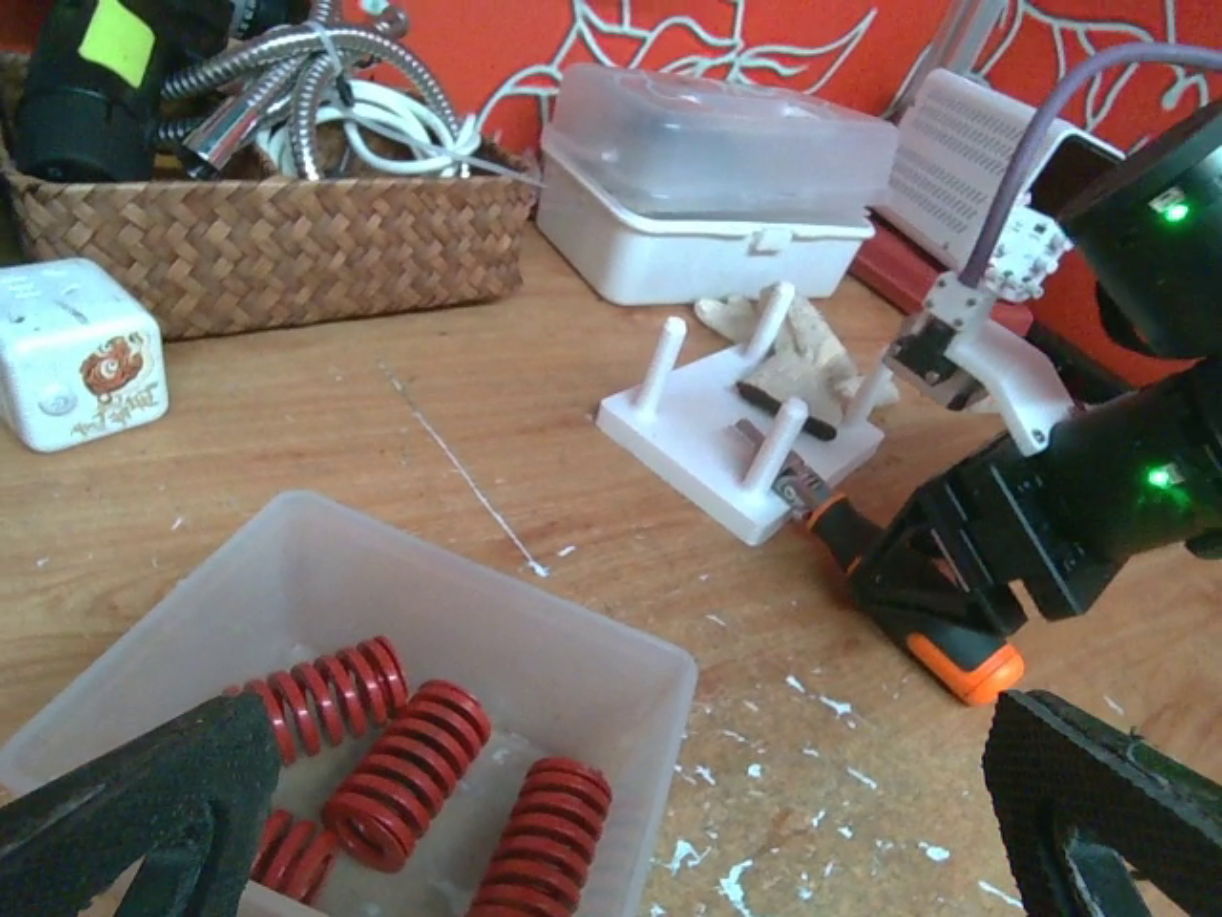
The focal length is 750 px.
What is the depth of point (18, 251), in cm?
34.0
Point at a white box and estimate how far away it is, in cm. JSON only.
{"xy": [638, 258], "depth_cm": 52.5}
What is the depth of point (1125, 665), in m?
0.40
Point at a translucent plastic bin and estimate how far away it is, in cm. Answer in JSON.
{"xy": [684, 148], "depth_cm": 49.2}
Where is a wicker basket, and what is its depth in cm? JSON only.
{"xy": [231, 256], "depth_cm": 36.9}
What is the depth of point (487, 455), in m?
0.39
